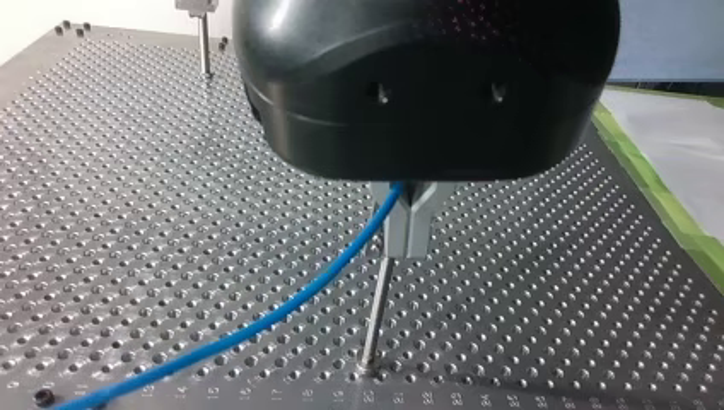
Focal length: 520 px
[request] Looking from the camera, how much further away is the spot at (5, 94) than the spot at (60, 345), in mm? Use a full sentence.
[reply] The depth of the spot at (5, 94) minus the depth of the spot at (60, 345) comes out to 262 mm.
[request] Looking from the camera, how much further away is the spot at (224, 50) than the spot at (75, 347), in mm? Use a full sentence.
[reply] The depth of the spot at (224, 50) minus the depth of the spot at (75, 347) comes out to 465 mm.
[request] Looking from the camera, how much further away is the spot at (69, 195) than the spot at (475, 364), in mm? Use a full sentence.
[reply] The depth of the spot at (69, 195) minus the depth of the spot at (475, 364) comes out to 97 mm.
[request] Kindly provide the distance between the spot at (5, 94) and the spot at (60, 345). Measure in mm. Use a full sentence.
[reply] Measured in 3D, the distance from the spot at (5, 94) to the spot at (60, 345) is 413 mm.
